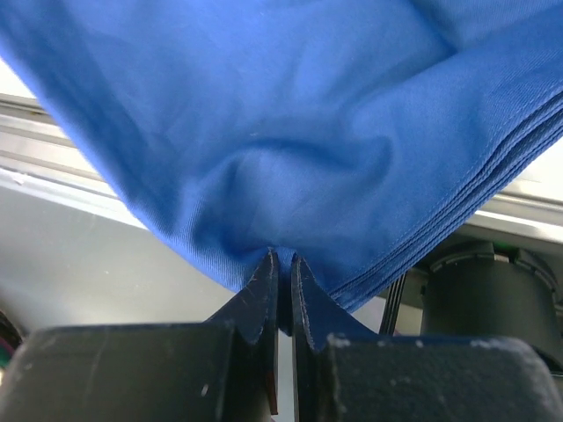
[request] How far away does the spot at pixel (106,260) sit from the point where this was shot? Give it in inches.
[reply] 14.9 inches.
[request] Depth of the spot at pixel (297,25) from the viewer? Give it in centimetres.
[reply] About 15.4 centimetres from the camera.
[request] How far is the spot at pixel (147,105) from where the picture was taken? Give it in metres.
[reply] The depth is 0.179 metres.
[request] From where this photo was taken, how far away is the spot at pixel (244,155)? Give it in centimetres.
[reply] About 17.3 centimetres.
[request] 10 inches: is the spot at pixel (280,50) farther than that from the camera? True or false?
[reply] false
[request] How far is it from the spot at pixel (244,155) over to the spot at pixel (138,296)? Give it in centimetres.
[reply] Around 30.2 centimetres, point to point.
